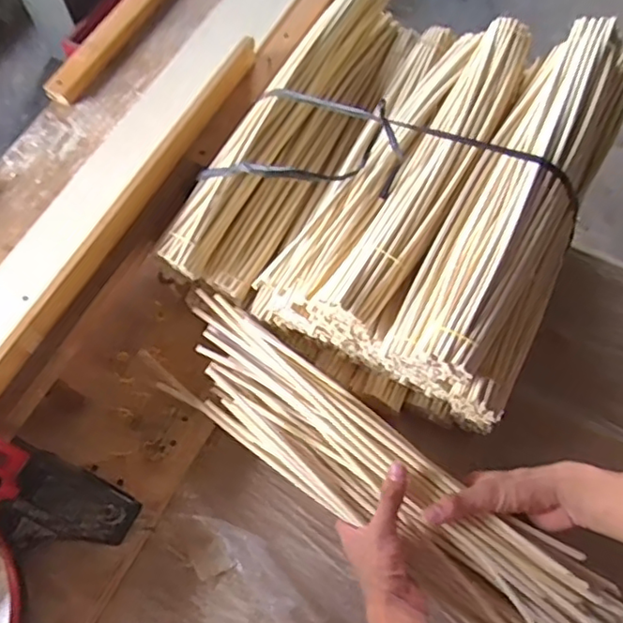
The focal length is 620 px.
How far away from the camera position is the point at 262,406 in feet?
2.32

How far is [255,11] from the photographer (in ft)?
2.91

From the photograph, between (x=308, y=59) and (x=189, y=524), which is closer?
(x=189, y=524)

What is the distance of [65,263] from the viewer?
2.312 feet

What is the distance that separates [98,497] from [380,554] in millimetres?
333

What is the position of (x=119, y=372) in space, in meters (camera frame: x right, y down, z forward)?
(-0.239, 0.075, 0.773)

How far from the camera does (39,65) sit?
6.355 ft

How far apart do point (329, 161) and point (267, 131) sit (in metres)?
0.09

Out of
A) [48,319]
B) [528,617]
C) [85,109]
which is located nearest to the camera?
[528,617]

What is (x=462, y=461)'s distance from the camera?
884 mm

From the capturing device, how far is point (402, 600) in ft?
1.81

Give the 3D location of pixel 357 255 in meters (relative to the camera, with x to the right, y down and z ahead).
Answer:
(0.049, -0.059, 0.657)

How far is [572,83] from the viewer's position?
75.5cm

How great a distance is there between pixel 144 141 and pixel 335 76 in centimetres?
29.2

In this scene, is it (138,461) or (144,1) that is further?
(144,1)

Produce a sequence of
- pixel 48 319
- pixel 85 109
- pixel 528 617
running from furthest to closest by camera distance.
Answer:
pixel 85 109 → pixel 48 319 → pixel 528 617

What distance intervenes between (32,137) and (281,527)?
0.59 metres

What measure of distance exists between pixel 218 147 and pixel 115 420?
36.6 cm

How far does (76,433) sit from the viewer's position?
73.8 cm

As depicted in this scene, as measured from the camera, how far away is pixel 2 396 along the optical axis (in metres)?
0.67

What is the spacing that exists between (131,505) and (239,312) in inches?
10.00

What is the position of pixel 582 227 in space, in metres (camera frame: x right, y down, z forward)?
(0.753, -0.234, 1.725)

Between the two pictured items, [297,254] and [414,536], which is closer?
[414,536]
